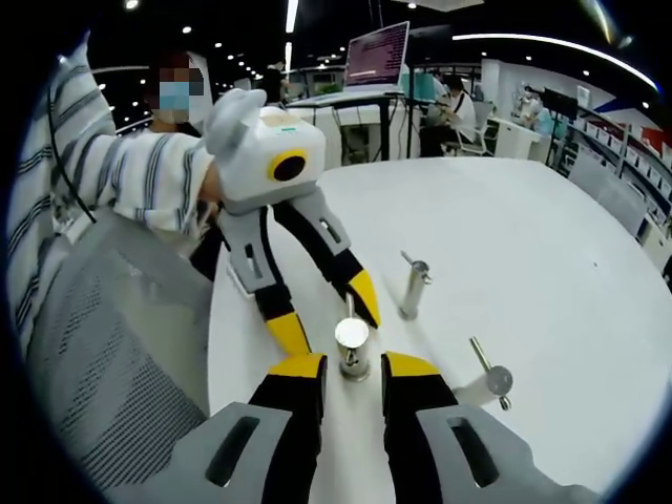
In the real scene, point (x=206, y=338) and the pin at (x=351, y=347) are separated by 188 mm, point to point.
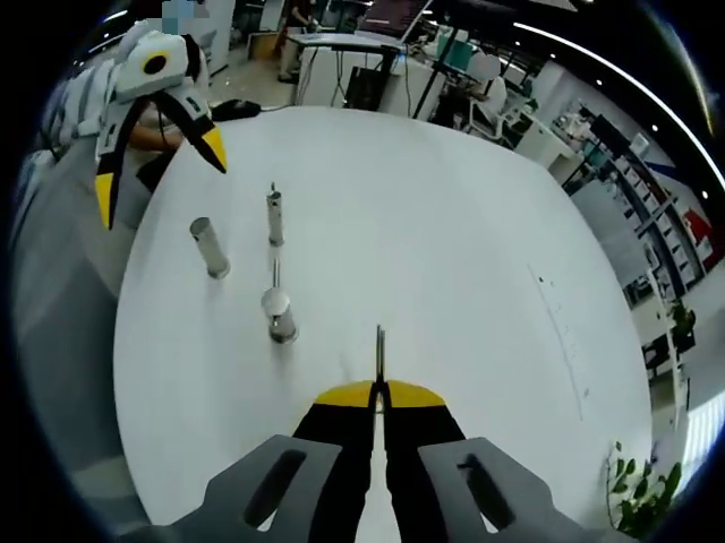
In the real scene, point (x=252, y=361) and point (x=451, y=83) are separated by 2868 mm, point to point.
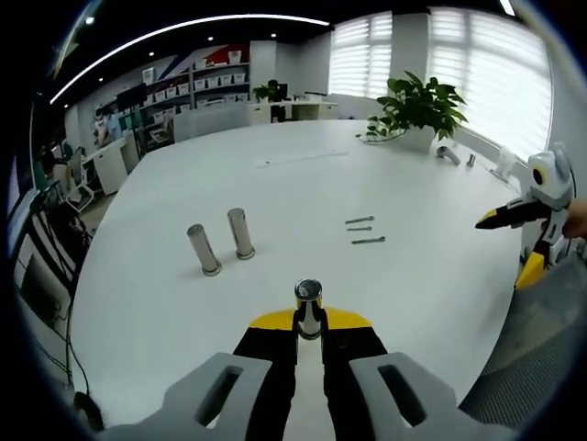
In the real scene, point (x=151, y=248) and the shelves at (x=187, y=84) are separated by 5267 mm, point to point.
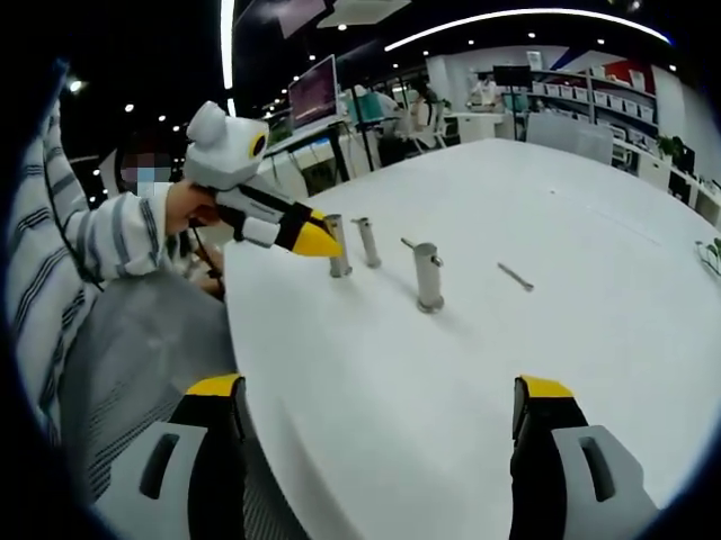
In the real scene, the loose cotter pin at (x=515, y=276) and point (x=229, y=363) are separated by 348 mm, point to point.
